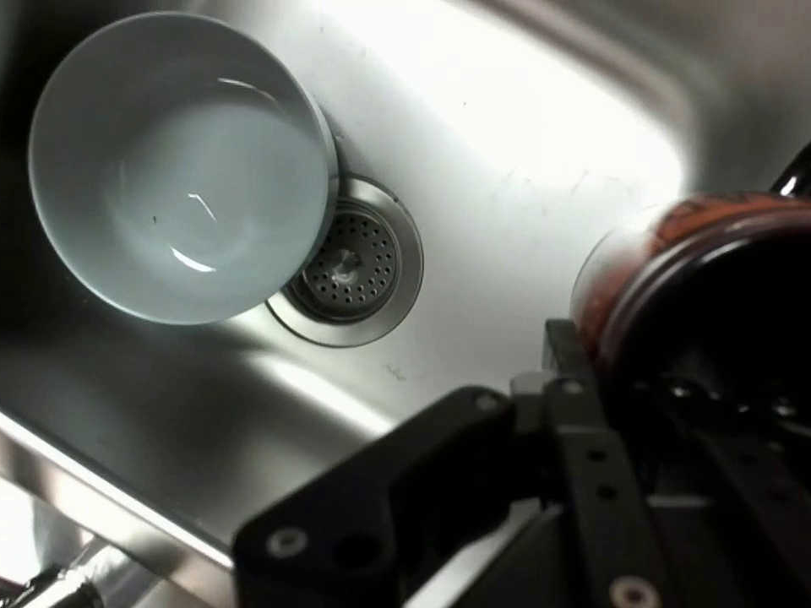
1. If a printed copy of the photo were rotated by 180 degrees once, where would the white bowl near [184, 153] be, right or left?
Right
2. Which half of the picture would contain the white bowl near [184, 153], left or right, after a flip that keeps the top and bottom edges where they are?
Right
